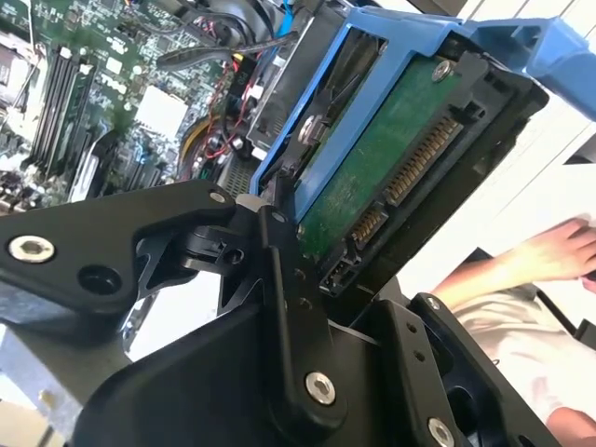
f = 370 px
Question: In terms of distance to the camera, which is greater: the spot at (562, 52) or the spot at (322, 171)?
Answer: Of the two, the spot at (562, 52) and the spot at (322, 171), the farther is the spot at (322, 171).

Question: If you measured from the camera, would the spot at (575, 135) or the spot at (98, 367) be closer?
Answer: Weighing the spot at (575, 135) against the spot at (98, 367) for camera distance, the nearer is the spot at (98, 367).

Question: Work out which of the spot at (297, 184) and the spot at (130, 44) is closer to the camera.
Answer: Between the spot at (297, 184) and the spot at (130, 44), the lens is nearest to the spot at (297, 184).

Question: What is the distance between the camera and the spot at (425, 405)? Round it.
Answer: From the look of it, the spot at (425, 405) is 7 cm from the camera.

